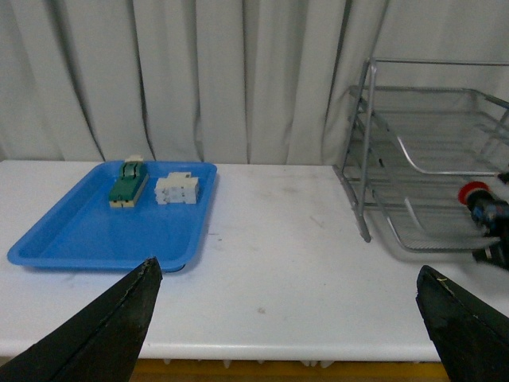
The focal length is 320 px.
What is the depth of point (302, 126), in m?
0.688
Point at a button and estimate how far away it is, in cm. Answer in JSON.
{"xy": [466, 191], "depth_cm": 44.3}
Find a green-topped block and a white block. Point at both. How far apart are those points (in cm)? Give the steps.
Green-topped block: at (128, 187), depth ~ 60.3 cm
White block: at (179, 190), depth ~ 59.0 cm
Difference across the image ~ 10.0 cm
Depth difference = 60.3 - 59.0 = 1.3 cm
Total distance = sqrt(difference across the image**2 + depth difference**2) = sqrt(10.0**2 + 1.3**2) = 10.1 cm
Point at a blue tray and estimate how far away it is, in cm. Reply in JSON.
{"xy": [96, 231], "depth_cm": 54.1}
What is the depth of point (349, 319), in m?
0.397
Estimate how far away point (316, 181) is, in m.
0.704
